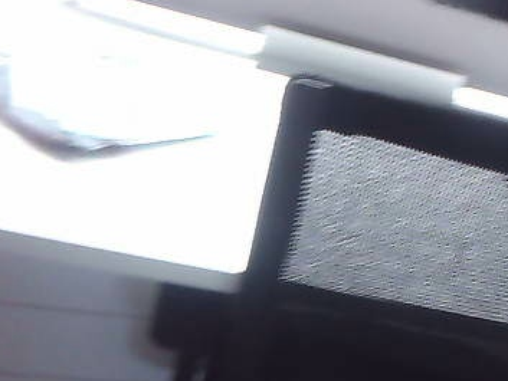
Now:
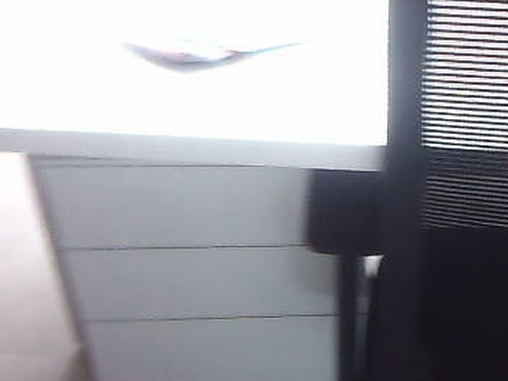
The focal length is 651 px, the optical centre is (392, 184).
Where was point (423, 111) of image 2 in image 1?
[284, 263]
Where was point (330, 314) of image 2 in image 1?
out of view
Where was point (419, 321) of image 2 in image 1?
out of view
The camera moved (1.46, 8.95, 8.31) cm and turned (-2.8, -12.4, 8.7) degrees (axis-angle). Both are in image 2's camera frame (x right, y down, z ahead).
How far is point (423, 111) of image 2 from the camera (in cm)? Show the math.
In image 1: (284, 263)
Lens distortion: small
Without the rotation = (284, 263) rotated by (2.8, 12.4, -8.7) degrees = (436, 235)
Shift in y = 235 - 111 = 124 px
Pixels from centre = 235 - 184 = 51 px
Depth = (focal length × move down - pixels from centre × move ahead) / shift = (651 × 8.95 - 51 × 8.31) / 124 = (5826.45 - 423.81) / 124 = 5402.64 / 124 = 43.6 cm
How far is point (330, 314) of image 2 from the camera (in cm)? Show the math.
In image 1: out of view, so can't triangulate
Estimated depth ≈ 94.8 cm
